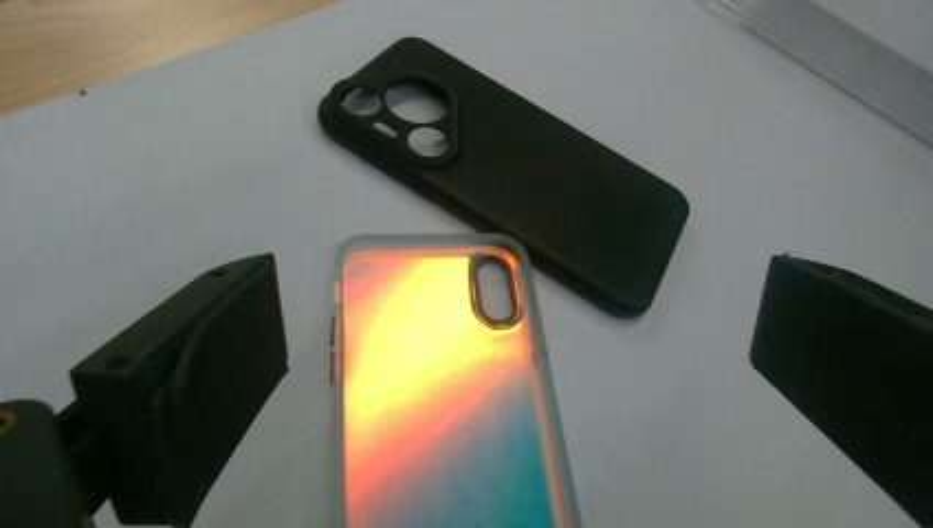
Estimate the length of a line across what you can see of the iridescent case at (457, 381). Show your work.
True size ≈ 7.5 cm
Edges: (340, 388), (549, 376)
Size in pixels = sqrt((549 - 340)^2 + (388 - 376)^2) = 209 px
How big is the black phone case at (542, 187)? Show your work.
True size ≈ 16.2 cm
Edges: (359, 72), (666, 266)
Size in pixels = sqrt((666 - 359)^2 + (266 - 72)^2) = 363 px
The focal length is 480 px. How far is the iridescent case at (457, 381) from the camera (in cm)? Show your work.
Distance from the camera = focal length * true size / size in pixels = 480 * 7.5 / 209 = 17.2 cm
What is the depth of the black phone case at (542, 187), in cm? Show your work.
Distance from the camera = focal length * true size / size in pixels = 480 * 16.2 / 363 = 21.4 cm
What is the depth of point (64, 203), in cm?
17.3
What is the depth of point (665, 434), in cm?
17.6
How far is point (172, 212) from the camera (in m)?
0.180
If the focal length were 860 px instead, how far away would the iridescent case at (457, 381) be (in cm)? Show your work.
Distance from the camera = focal length * true size / size in pixels = 860 * 7.5 / 209 = 30.9 cm
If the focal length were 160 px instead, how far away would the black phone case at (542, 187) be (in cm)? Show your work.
Distance from the camera = focal length * true size / size in pixels = 160 * 16.2 / 363 = 7.1 cm
